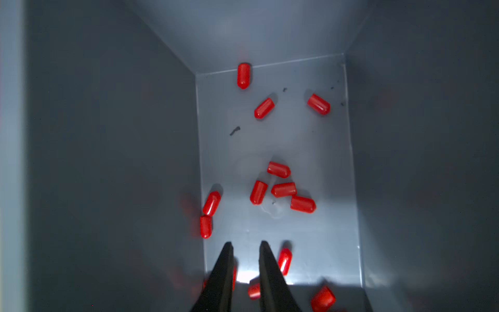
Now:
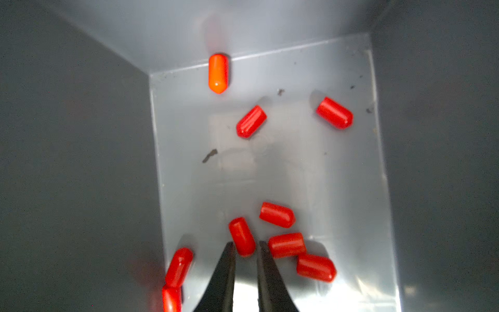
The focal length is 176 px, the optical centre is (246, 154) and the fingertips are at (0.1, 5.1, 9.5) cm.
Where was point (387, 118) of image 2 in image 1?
[353, 109]
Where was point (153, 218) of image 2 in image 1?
[196, 170]
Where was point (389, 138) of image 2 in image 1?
[353, 121]
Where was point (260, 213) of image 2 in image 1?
[267, 168]
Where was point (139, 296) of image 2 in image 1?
[183, 220]
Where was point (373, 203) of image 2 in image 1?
[342, 164]
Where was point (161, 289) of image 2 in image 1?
[199, 217]
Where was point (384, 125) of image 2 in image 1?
[351, 114]
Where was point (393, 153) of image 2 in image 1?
[354, 131]
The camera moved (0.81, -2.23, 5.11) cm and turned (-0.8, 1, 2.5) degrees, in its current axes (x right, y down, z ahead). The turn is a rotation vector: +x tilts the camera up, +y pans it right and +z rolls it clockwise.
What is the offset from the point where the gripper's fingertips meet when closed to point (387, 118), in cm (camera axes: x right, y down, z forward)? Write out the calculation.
In image 1: (353, 109)
Lens distortion: small
Corrected for the turn = (353, 109) rotated by (0.8, -1, -2.5) degrees = (347, 102)
Disparity in x = 347 − 387 = -40 px
Pixels from centre = 347 − 246 = 101 px
Depth = (focal length × move right − pixels from centre × move ahead) ÷ disparity = (176 × 0.81 − 101 × 5.11) ÷ (-40) = (142.56 − 516.11) ÷ (-40) = -373.55 ÷ (-40) = 9.3 cm
Right of the camera = (x − centre x) × depth ÷ focal length = (387 − 246) × 9.3 ÷ 176 = 7.5 cm
Down from the camera = (y − centre y) × depth ÷ focal length = (118 − 154) × 9.3 ÷ 176 = -1.9 cm
From the fingertips = (right, down, depth) − fingertips = (7.5, -1.9, 9.3) − (0.1, 5.1, 9.5) = (7.4, -7.0, -0.2) cm
Between the fingers? no
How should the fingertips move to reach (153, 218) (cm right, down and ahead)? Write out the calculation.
In image 1: (196, 170)
Lens distortion: small
Corrected for the turn = (196, 170) rotated by (0.8, -1, -2.5) degrees = (193, 170)
Disparity in y = 170 − 218 = -48 px
Pixels from centre = 170 − 154 = 16 px
Depth = (focal length × move down − pixels from centre × move ahead) ÷ disparity = (176 × (-2.23) − 16 × 5.11) ÷ (-48) = (-392.48 − 81.76) ÷ (-48) = -474.24 ÷ (-48) = 9.9 cm
Right of the camera ≈ -5.2 cm
Down from the camera ≈ 3.3 cm
From the fingertips = (right, down, depth) − fingertips = (-5.2, 3.3, 9.9) − (0.1, 5.1, 9.5) = (-5.3, -1.8, 0.4) cm
Between the fingers? no
